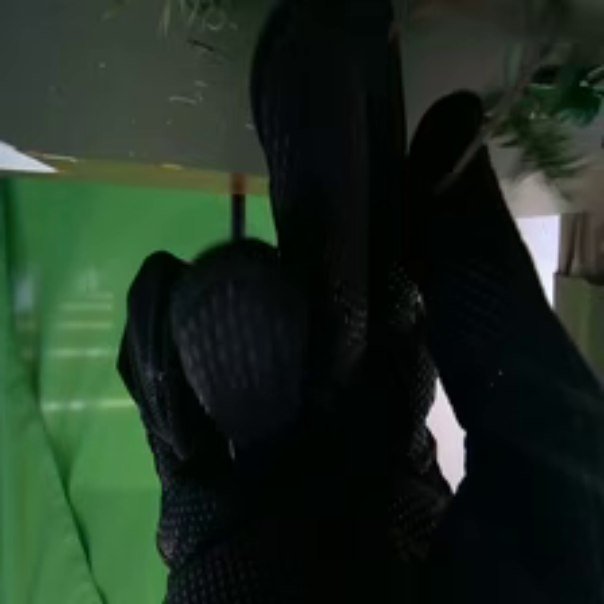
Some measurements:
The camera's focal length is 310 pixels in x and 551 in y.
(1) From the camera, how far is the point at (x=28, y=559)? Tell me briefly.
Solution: That's 109.1 cm.
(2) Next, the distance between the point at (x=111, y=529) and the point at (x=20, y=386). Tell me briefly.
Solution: The distance is about 42.8 cm.
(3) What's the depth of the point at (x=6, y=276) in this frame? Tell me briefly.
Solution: About 103.1 cm.
